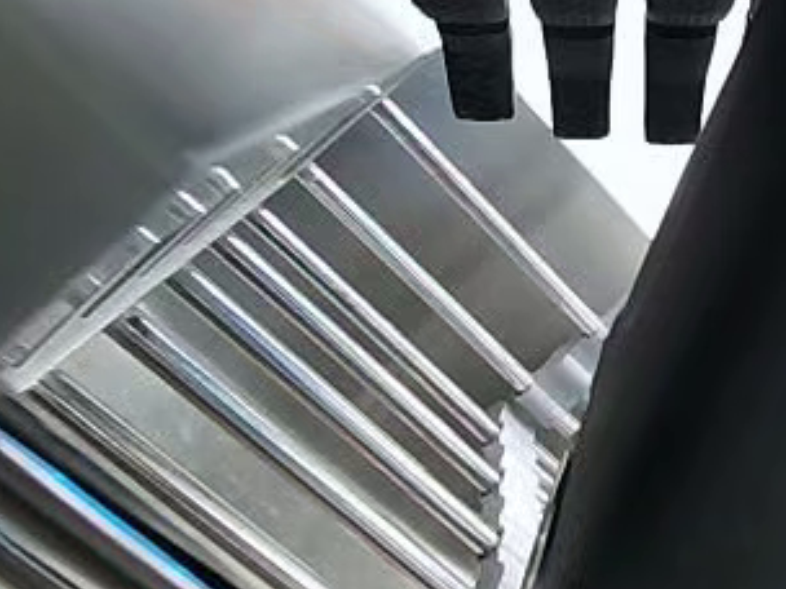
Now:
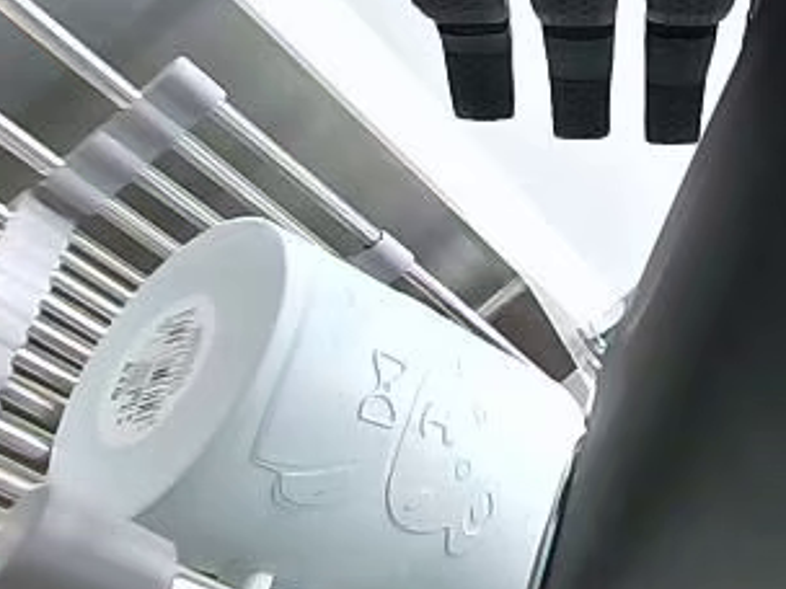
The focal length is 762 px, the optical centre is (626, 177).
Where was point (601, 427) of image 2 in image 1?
on the gripper
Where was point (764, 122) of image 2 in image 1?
on the gripper
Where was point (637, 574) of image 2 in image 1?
on the gripper
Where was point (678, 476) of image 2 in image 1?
on the gripper
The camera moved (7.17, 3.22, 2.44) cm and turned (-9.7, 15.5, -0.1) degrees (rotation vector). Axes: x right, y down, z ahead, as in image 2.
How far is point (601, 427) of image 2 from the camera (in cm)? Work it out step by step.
Same point in image 1: it moves with the camera, so can't triangulate
Estimated depth ≈ 7.3 cm
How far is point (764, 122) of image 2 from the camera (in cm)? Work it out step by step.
Same point in image 1: it moves with the camera, so can't triangulate
Estimated depth ≈ 5.2 cm
